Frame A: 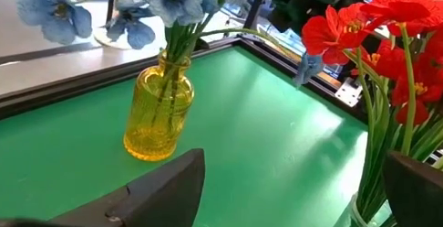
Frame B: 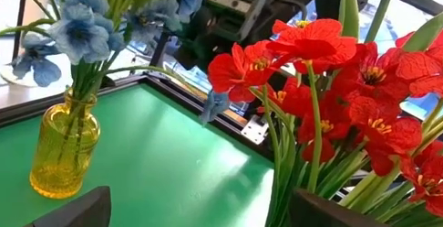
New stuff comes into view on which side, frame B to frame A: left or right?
left
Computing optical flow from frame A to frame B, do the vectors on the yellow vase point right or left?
left
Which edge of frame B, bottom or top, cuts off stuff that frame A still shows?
bottom
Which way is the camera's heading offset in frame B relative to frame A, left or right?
right
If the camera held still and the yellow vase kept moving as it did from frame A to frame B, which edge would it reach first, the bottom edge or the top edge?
the bottom edge
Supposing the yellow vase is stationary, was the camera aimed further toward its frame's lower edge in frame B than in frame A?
no
